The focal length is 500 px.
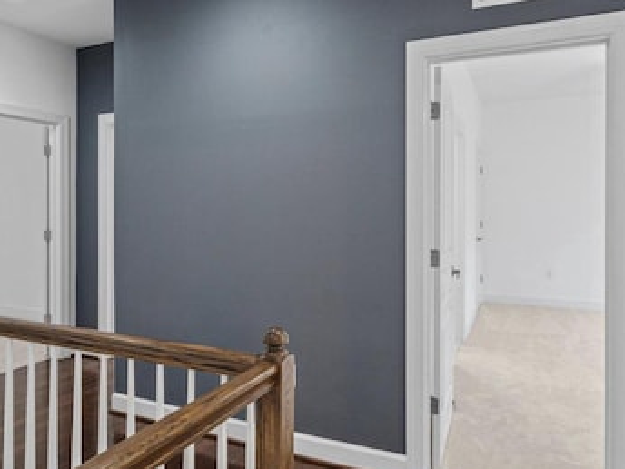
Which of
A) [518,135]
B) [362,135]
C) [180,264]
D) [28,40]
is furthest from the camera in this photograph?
[518,135]

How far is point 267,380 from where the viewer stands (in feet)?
4.19

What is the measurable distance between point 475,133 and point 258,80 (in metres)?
3.39

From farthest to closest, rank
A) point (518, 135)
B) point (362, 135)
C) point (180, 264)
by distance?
point (518, 135), point (180, 264), point (362, 135)

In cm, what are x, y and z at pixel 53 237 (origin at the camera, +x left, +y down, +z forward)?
(217, 1, 422)

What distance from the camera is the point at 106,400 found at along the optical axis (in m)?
1.68

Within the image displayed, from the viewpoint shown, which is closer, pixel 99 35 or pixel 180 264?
pixel 180 264

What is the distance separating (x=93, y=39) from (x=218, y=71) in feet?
6.30

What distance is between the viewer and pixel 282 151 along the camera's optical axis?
8.65ft

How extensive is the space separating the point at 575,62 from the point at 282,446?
4.88m

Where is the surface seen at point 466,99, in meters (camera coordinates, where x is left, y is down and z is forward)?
(-1.42, -1.26, 4.52)

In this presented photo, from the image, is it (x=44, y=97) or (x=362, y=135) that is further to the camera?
(x=44, y=97)

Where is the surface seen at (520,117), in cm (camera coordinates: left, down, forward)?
(-269, -153, 634)

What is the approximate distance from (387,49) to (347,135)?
1.48 feet

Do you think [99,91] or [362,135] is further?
[99,91]

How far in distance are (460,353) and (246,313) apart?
247 cm

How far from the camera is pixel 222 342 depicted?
286cm

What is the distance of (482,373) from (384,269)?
2.02m

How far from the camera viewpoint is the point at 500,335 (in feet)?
16.6

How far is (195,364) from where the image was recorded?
145 cm

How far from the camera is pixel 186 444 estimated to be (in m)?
1.04

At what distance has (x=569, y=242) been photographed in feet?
20.5

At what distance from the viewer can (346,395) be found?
2.55 metres
